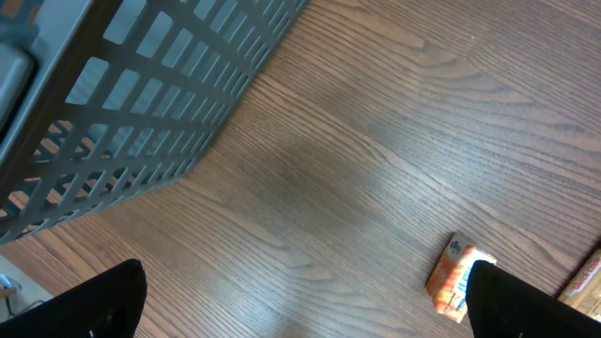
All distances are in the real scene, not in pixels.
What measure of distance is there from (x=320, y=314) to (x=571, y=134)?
1.116ft

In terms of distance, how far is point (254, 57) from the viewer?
317mm

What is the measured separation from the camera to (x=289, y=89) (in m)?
0.36

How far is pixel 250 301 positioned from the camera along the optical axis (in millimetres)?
383

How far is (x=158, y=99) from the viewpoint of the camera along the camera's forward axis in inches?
8.20

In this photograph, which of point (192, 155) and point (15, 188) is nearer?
point (15, 188)

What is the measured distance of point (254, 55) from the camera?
31.3cm

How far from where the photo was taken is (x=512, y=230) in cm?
32.9

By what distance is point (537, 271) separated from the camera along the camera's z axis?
32.6 cm

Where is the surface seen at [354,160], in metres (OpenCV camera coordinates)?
(0.061, -0.012, 0.356)

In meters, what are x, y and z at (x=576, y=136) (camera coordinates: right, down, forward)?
(0.287, -0.035, 0.316)

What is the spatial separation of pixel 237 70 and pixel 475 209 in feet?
0.97

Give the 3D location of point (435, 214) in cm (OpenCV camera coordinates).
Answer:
(15.0, 5.0, 34.2)

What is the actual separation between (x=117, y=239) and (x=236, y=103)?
0.25m

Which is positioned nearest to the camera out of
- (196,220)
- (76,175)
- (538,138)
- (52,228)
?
(76,175)

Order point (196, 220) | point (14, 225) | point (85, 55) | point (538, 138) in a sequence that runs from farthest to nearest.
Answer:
point (196, 220)
point (538, 138)
point (14, 225)
point (85, 55)

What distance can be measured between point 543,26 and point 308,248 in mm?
351

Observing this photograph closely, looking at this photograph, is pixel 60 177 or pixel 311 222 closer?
pixel 60 177

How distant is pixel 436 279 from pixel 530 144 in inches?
6.94

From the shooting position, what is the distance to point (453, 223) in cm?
34.0

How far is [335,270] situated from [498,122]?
24.6 centimetres

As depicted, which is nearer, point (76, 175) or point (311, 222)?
point (76, 175)

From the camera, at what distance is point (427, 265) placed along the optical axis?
0.35m
